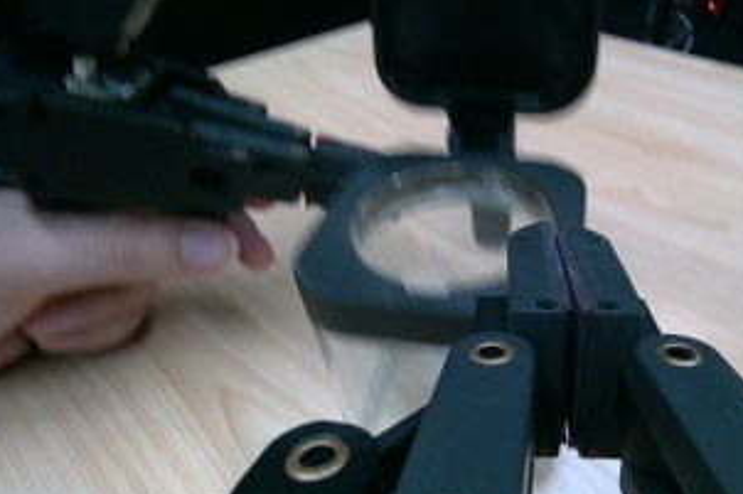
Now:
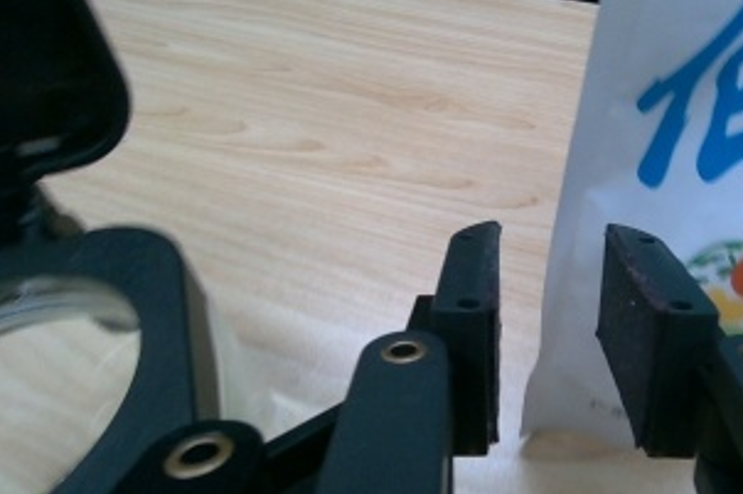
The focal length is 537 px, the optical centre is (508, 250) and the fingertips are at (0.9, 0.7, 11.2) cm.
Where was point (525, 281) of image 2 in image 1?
out of view
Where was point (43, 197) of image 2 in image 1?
[513, 131]
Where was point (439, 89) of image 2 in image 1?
[687, 144]
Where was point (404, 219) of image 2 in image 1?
[664, 243]
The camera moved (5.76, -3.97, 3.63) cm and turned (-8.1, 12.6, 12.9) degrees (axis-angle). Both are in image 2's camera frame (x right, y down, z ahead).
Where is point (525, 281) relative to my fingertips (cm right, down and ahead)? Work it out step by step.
Match in image 1: out of view, so can't triangulate
Depth by eye ≈ 21.3 cm
Right of the camera = (x - centre x) × depth / focal length = (525 - 508) × 21.3 / 537 = 0.7 cm
Down from the camera = (y - centre y) × depth / focal length = (281 - 250) × 21.3 / 537 = 1.2 cm
From the fingertips = (right, down, depth) - fingertips = (0.7, 1.2, 21.3) - (0.9, 0.7, 11.2) = (-0.2, 0.5, 10.1) cm
Between the fingers? no
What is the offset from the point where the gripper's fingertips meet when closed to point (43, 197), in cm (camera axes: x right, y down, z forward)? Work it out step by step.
Match in image 1: (513, 131)
Lens distortion: small
Corrected for the turn = (513, 131) rotated by (8.1, -12.6, -12.9) degrees = (354, 60)
Parallax in x = 354 - 43 = 311 px
Pixels from centre = 354 - 508 = -154 px
Depth = (focal length × move right - pixels from centre × move ahead) / parallax = (537 × 5.76 - (-154) × 3.63) / 311 = (3093.12 - (-559.02)) / 311 = 3652.14 / 311 = 11.7 cm
Right of the camera ≈ -10.3 cm
Down from the camera ≈ -1.2 cm
From the fingertips = (right, down, depth) - fingertips = (-10.3, -1.2, 11.7) - (0.9, 0.7, 11.2) = (-11.2, -1.9, 0.5) cm
Between the fingers? no
